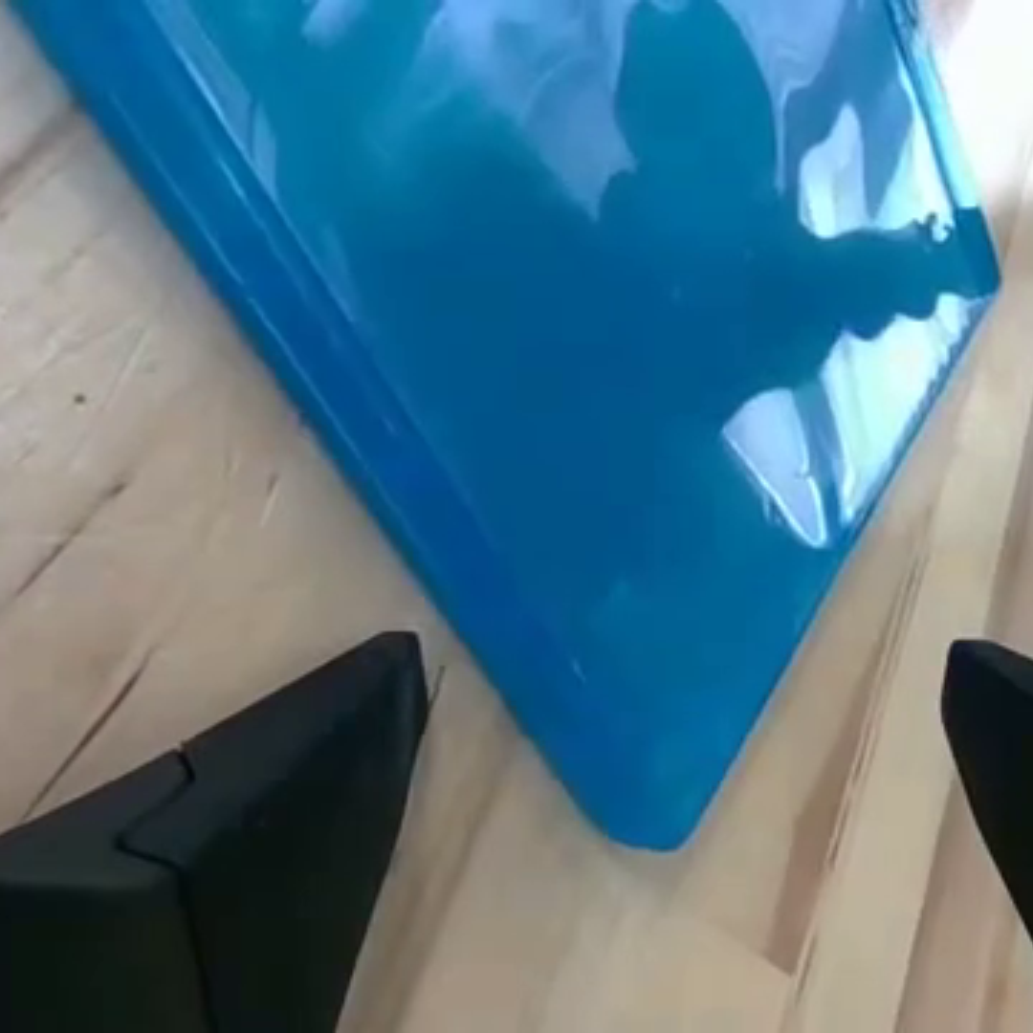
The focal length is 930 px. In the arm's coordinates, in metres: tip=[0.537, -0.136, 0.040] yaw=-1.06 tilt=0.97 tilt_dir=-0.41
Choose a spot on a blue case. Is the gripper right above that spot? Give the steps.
Blue case: at (581, 228)
Going straight down, the gripper lands at: (554, 688)
Offset right in the image ≈ -0.001 m
Offset up in the image ≈ 0.064 m
Image right, in the arm's axes = (cos(yaw), sin(yaw)) = (cos(-1.06), sin(-1.06)) = (0.489, -0.872)
Image up, in the arm's axes = (-sin(yaw), cos(yaw)) = (0.872, 0.489)
Move = offset right × image right + offset up × image up = -0.001 × (0.489, -0.872) + 0.064 × (0.872, 0.489) = (0.055, 0.032) m
Target = tip + move = (0.537, -0.136) + (0.055, 0.032) = (0.592, -0.104) m
Length of the move = √(0.055² + 0.032²) = 0.064 m
Lined up (within 0.02 m)? 0.064 ≥ 0.02, so no
